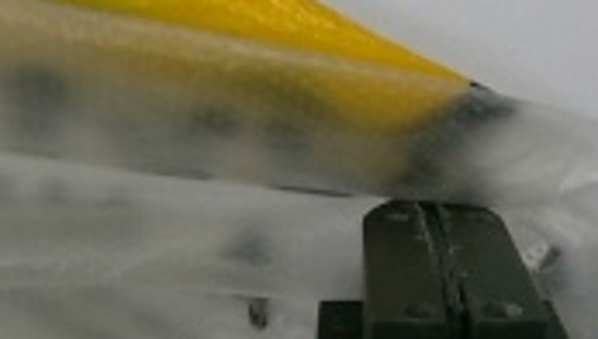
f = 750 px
### Is point (558, 140) set back farther from the camera than point (364, 22)?
no

### Please determine how far apart point (413, 309) and point (530, 77) are. Use millimetres.
Just about 63 mm.

### Camera-to-point (413, 309) range in millimetres?
Around 79 mm.

### depth from camera for point (530, 77)
Use millimetres.
Point (530, 77) sits about 127 mm away.

### Need depth of point (174, 5) from the camera. Use millimetres.
Around 115 mm.

### Point (368, 191) — depth in millimetres?
Maybe 110 mm.

### Give the depth of point (264, 32) relative to the camera. Use millimetres.
That's 113 mm.

